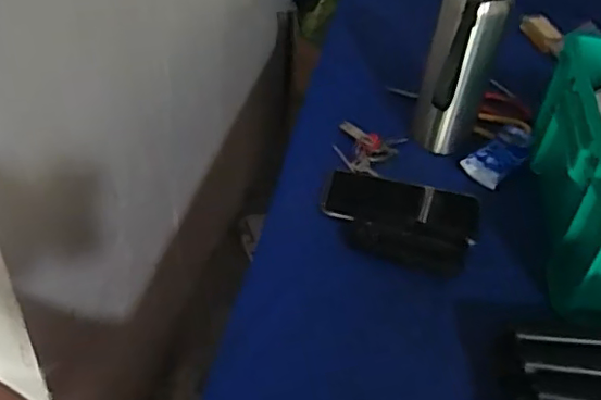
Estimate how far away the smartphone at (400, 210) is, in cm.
66.2
